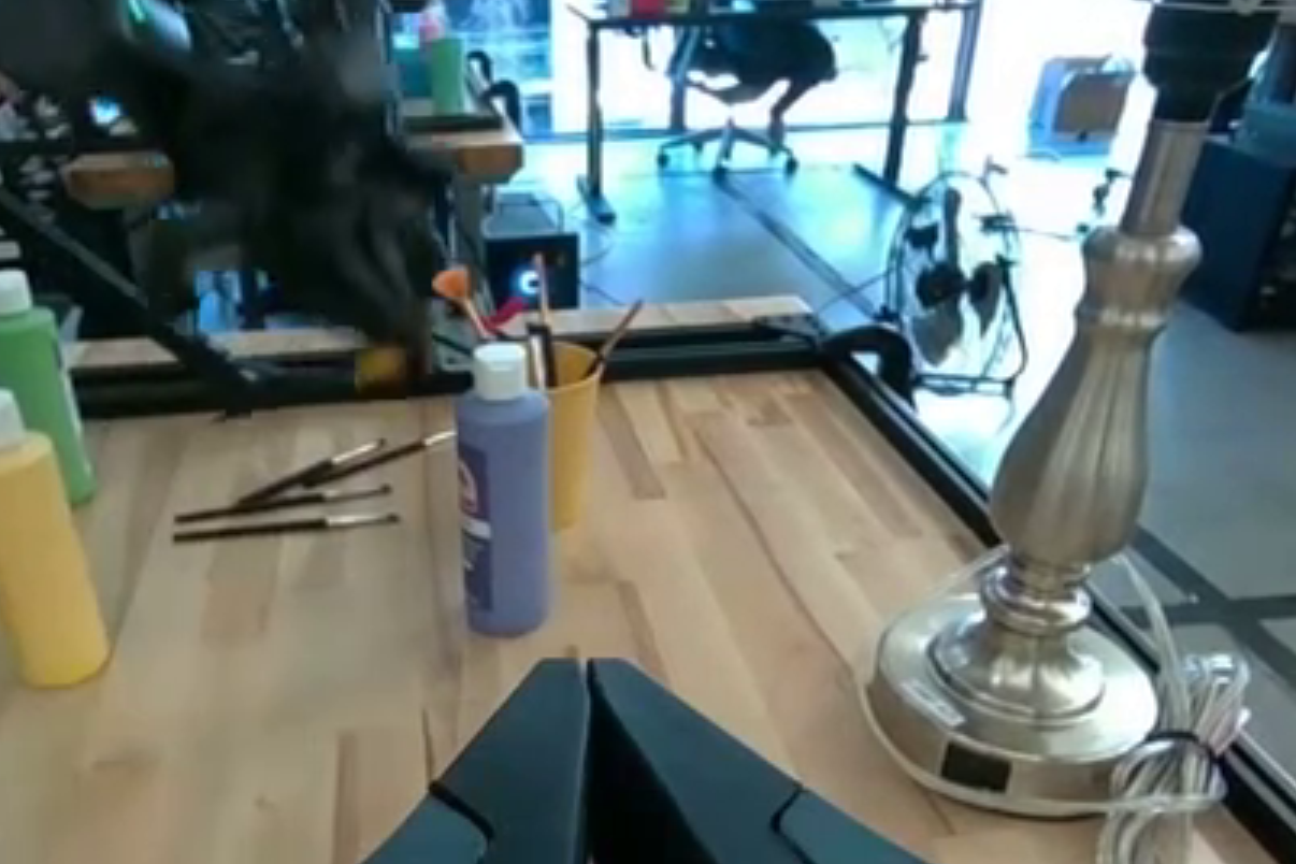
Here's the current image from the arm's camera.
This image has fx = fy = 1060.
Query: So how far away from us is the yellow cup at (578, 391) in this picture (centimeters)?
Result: 64.0
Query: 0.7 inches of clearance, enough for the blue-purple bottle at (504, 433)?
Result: No
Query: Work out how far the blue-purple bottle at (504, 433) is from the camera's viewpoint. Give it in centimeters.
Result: 53.2
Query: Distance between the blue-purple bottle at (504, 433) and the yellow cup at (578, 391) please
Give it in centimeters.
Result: 12.2
